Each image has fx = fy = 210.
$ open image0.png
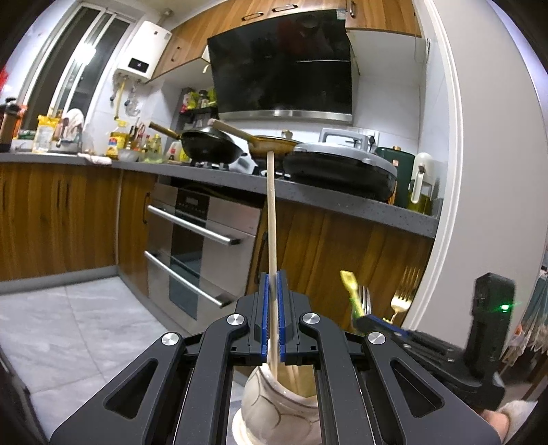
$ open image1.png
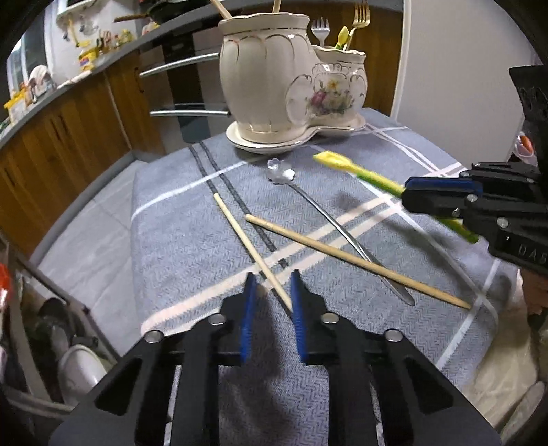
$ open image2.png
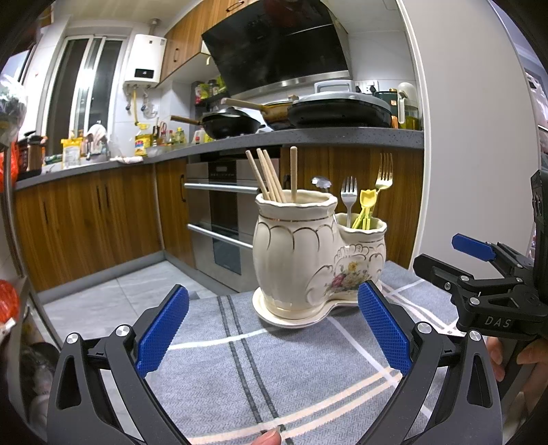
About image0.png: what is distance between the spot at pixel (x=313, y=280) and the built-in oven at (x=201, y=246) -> Roughly 0.403 meters.
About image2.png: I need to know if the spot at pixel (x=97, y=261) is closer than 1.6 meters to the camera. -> Yes.
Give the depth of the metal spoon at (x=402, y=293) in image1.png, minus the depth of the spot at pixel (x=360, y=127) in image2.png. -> -0.337 meters.
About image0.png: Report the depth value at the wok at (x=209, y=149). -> Roughly 1.028 meters.
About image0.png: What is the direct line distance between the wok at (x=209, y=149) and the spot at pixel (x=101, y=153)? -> Roughly 1.019 meters.
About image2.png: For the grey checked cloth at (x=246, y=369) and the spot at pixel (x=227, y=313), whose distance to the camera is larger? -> The spot at pixel (x=227, y=313).
